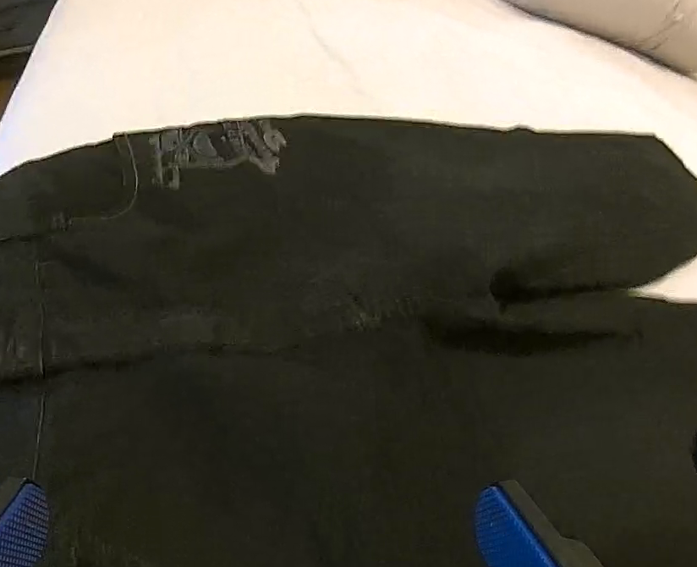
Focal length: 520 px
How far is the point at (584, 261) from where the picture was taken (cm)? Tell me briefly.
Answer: 39.3 centimetres, roughly.
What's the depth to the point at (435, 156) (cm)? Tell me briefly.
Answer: That's 45.1 centimetres.
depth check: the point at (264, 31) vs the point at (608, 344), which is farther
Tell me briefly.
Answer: The point at (264, 31) is more distant.
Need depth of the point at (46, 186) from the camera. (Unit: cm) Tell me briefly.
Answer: 33.0 centimetres or so.
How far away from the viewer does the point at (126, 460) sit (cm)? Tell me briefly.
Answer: Looks like 21.2 centimetres.
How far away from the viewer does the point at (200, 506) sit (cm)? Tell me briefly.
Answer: I'd estimate 20.6 centimetres.
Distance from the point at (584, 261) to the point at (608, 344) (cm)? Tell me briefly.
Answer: Looks like 8.1 centimetres.
